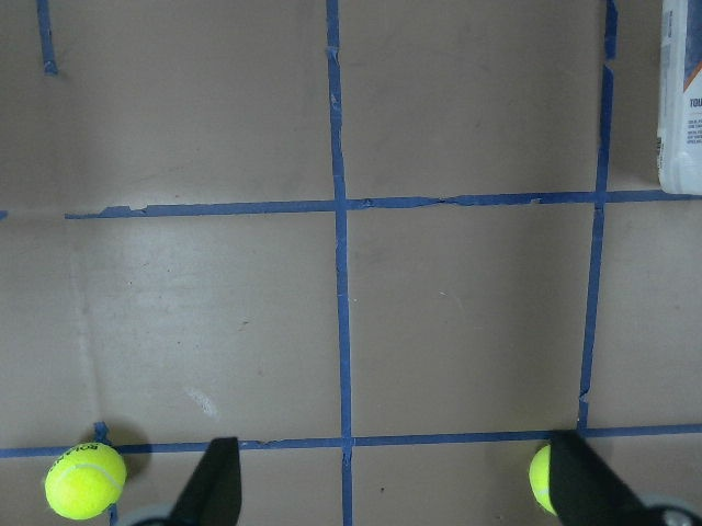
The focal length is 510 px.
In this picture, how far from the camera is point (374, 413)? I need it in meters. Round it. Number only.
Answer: 0.51
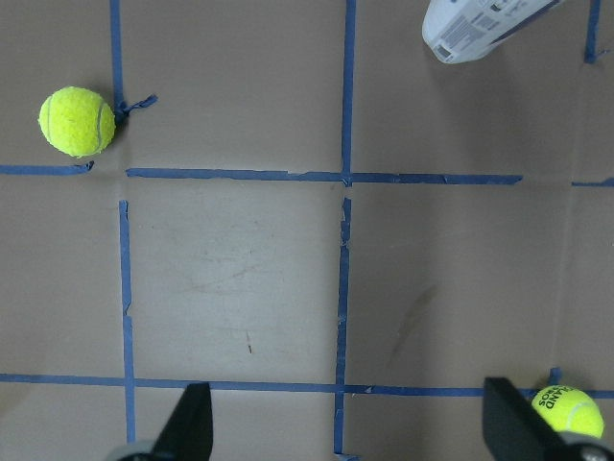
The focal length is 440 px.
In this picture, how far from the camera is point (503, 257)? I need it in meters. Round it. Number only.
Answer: 0.48
